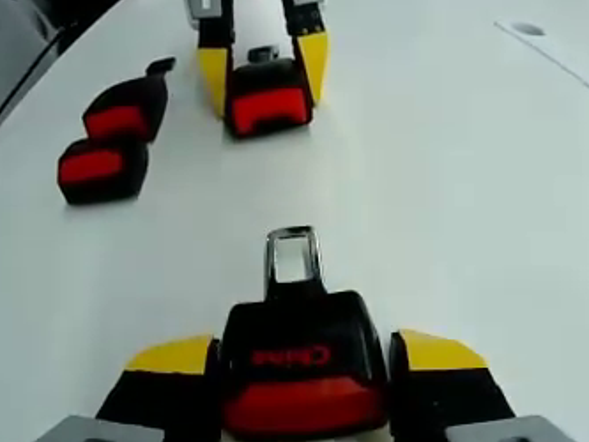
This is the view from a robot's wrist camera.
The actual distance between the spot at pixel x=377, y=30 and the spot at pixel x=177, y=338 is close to 342 mm.
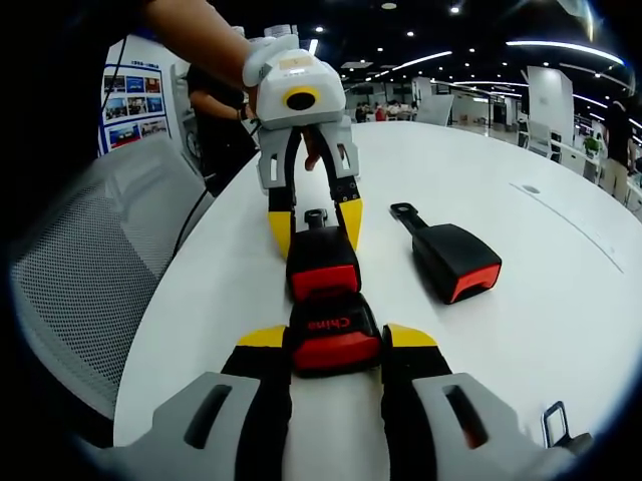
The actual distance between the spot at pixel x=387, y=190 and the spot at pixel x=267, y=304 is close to 244 mm.
